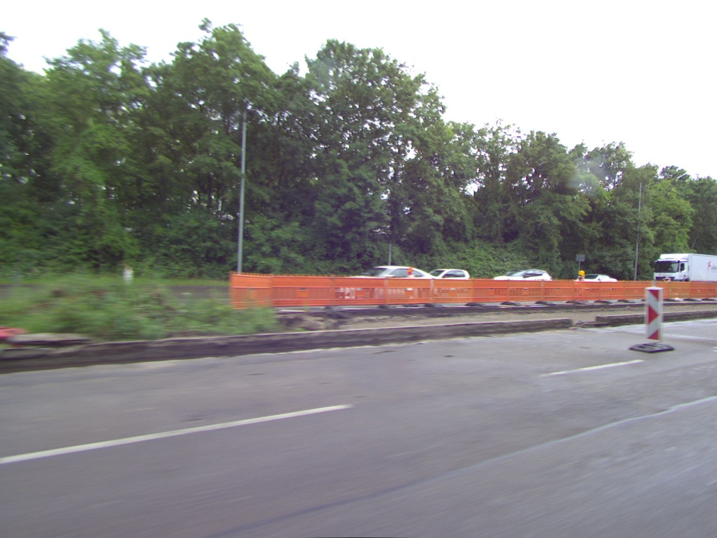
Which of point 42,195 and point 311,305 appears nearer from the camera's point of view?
point 311,305

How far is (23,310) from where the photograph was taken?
7.76 meters

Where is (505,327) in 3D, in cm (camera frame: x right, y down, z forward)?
(403, 153, 1205)

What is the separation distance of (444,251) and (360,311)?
21251 mm

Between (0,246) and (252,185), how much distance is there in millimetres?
13238

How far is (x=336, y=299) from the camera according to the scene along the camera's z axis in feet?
48.8

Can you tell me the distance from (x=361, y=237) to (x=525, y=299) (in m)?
13.1

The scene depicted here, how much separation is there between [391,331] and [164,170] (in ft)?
77.8

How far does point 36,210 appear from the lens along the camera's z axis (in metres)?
24.7

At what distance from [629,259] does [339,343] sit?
45.5 metres

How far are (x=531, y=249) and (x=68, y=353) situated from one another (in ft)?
128

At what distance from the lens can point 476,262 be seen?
35.5 m

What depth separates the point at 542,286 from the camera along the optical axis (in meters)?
20.4

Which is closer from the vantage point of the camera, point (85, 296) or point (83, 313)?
point (83, 313)

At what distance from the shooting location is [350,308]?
14.5 m

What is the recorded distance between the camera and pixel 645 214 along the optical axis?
45.4 metres

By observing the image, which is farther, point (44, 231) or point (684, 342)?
point (44, 231)

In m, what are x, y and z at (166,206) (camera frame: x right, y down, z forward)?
(-12.62, -3.95, 29.08)

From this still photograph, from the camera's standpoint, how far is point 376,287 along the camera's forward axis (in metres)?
15.7

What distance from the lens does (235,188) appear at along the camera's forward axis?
27.4m

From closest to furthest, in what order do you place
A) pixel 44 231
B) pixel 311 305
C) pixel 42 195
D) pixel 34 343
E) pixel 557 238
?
pixel 34 343, pixel 311 305, pixel 44 231, pixel 42 195, pixel 557 238

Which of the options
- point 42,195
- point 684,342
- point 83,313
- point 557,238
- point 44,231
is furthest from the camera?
point 557,238

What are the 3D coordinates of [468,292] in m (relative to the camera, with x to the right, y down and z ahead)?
(4.50, 0.91, 18.05)
